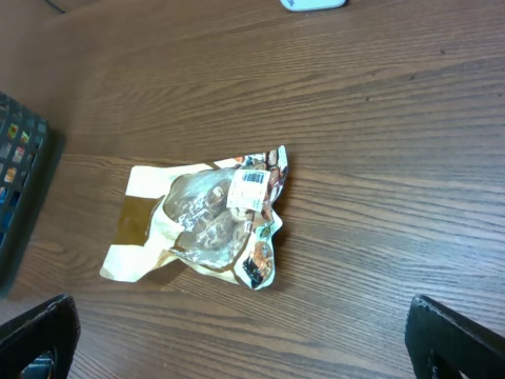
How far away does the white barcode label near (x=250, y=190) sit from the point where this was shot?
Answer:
Roughly 35.8 centimeters from the viewpoint.
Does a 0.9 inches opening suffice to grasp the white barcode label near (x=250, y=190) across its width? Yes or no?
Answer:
no
